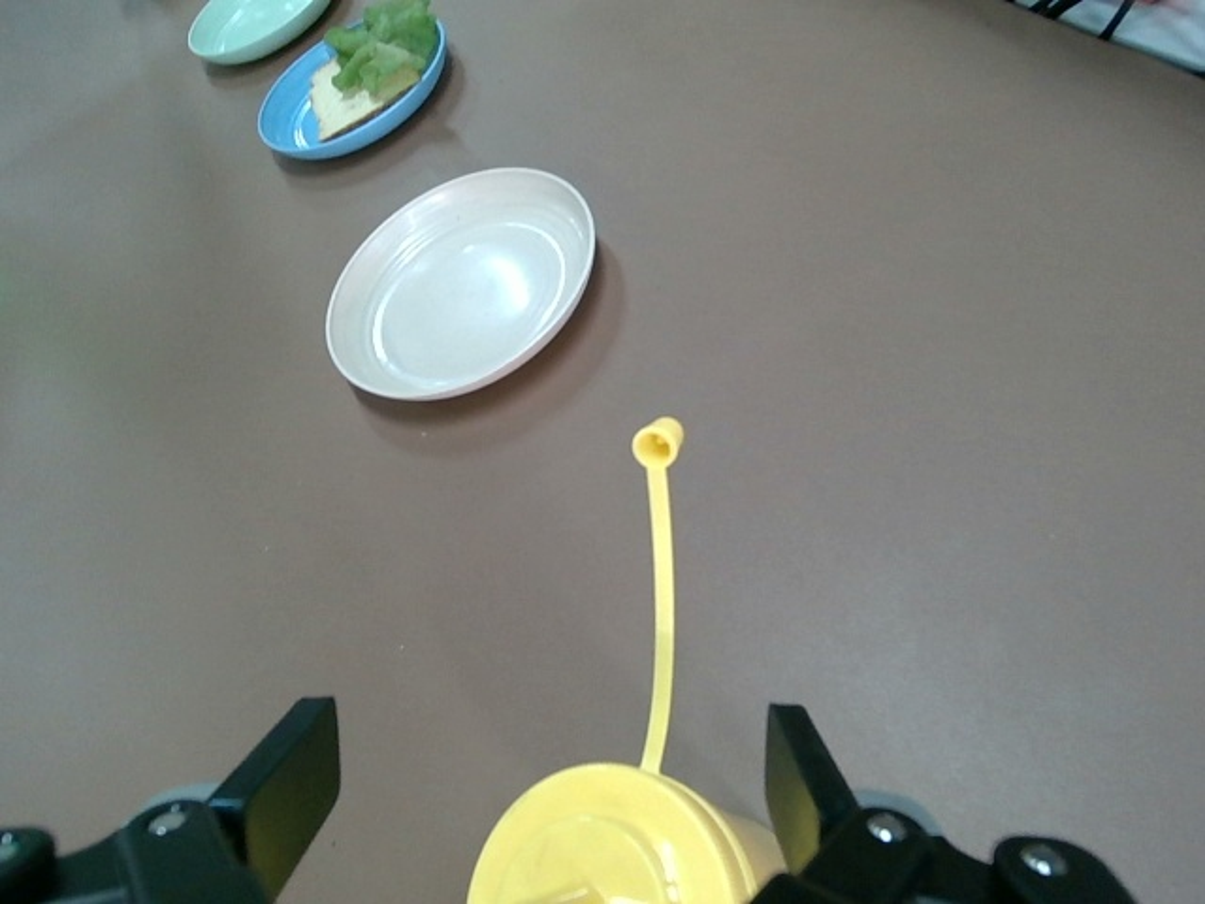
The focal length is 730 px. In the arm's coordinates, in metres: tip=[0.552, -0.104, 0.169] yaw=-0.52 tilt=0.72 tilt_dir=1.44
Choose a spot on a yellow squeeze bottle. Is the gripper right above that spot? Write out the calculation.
Yellow squeeze bottle: at (609, 833)
Where the gripper would land: (708, 796)
Error right in the image ≈ 0.011 m (measured parallel to the ground, though from here the point appears left of the landing spot)
Error up in the image ≈ -0.024 m
Image right, in the arm's axes = (cos(yaw), sin(yaw)) = (cos(-0.52), sin(-0.52)) = (0.868, -0.497)
Image up, in the arm's axes = (-sin(yaw), cos(yaw)) = (0.497, 0.868)
Move = error right * image right + error up * image up = 0.011 * (0.868, -0.497) + (-0.024) * (0.497, 0.868) = (-0.002, -0.026) m
New position = tip + move = (0.552, -0.104) + (-0.002, -0.026) = (0.550, -0.130) m
Distance to move = sqrt((-0.002)^2 + (-0.026)^2) = 0.026 m
Lined up (within 0.02 m)? 0.026 >= 0.02, so no
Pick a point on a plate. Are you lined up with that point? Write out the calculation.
Plate: at (471, 277)
Where the gripper would land: (708, 796)
Error right in the image ≈ -0.138 m
Error up in the image ≈ 0.336 m
Image right, in the arm's axes = (cos(yaw), sin(yaw)) = (cos(-0.52), sin(-0.52)) = (0.868, -0.497)
Image up, in the arm's axes = (-sin(yaw), cos(yaw)) = (0.497, 0.868)
Move = error right * image right + error up * image up = -0.138 * (0.868, -0.497) + 0.336 * (0.497, 0.868) = (0.047, 0.360) m
New position = tip + move = (0.552, -0.104) + (0.047, 0.360) = (0.599, 0.256) m
Distance to move = sqrt(0.047^2 + 0.360^2) = 0.363 m
Lined up (within 0.02 m)? 0.363 >= 0.02, so no
